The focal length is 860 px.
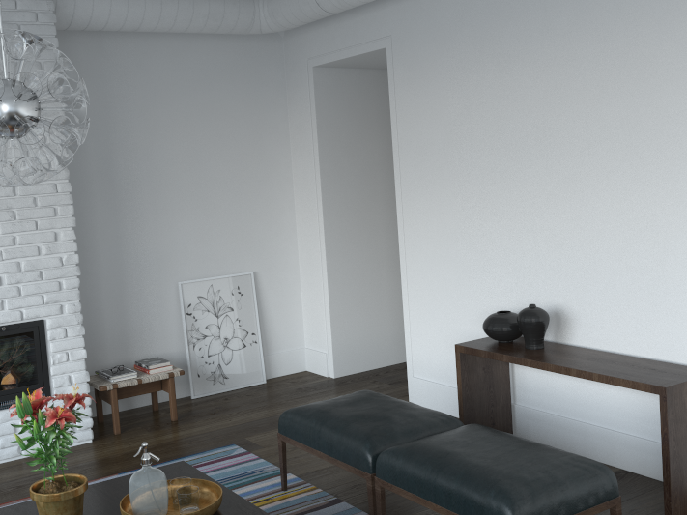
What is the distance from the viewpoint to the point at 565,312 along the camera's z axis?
474cm

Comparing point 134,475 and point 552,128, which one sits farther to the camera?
point 552,128

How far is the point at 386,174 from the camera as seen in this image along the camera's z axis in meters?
6.99

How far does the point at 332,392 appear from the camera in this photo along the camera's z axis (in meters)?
6.38

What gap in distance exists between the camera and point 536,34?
184 inches

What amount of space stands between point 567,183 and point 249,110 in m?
2.96

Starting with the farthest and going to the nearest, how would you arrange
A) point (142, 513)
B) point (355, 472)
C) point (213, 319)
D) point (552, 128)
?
point (213, 319) > point (552, 128) > point (355, 472) > point (142, 513)

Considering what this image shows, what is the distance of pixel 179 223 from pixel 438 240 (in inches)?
80.8

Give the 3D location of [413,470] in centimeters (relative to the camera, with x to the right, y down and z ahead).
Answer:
(28, 86, 354)

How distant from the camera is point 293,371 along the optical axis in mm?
7048

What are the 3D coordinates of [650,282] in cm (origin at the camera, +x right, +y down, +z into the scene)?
(150, 12, 426)

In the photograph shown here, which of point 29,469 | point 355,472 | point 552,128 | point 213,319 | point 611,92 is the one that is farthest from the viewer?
point 213,319

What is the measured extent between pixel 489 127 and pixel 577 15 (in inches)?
33.8

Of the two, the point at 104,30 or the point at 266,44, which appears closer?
the point at 104,30

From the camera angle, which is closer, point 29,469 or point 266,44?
point 29,469

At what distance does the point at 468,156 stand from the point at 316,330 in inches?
91.3

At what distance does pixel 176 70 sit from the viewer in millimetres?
6347

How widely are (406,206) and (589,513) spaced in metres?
2.85

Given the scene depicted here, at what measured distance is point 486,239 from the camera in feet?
17.0

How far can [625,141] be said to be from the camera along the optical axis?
4.28 metres

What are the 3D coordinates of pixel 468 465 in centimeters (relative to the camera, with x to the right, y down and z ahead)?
(49, 81, 340)

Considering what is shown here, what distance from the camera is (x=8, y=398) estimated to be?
5227 mm

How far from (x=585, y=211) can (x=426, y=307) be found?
151 cm
